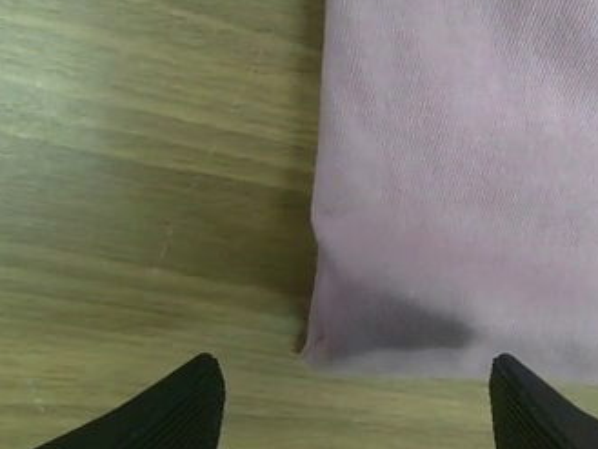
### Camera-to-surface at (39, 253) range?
Around 6.1 in.

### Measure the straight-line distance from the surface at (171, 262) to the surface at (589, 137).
Around 3.8 in.

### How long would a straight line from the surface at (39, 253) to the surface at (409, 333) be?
Around 3.3 in.

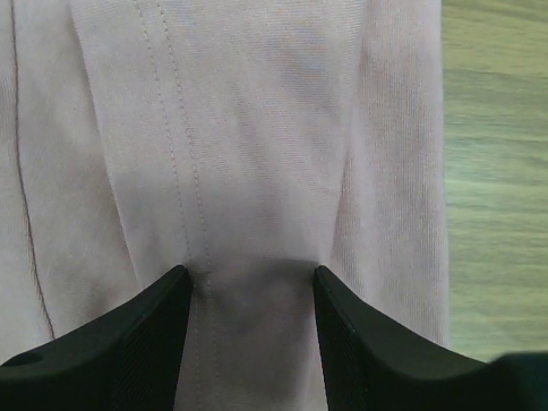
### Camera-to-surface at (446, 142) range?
Around 6.2 in.

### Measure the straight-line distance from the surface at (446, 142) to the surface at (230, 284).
Around 3.6 in.

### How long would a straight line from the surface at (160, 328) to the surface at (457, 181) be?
Around 4.6 in.

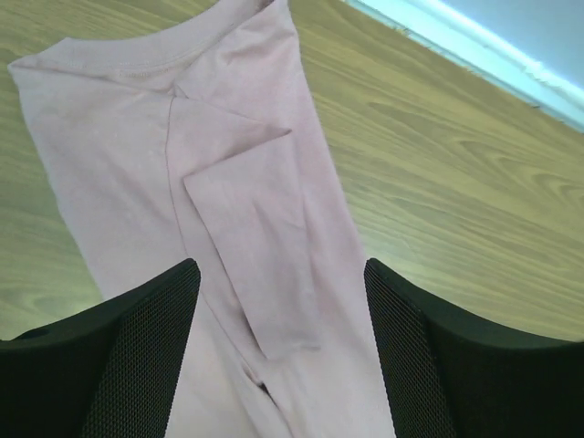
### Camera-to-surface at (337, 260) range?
Around 12.3 in.

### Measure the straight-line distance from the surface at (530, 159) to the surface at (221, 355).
Around 13.7 in.

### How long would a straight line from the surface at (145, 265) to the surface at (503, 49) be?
Around 15.0 in.

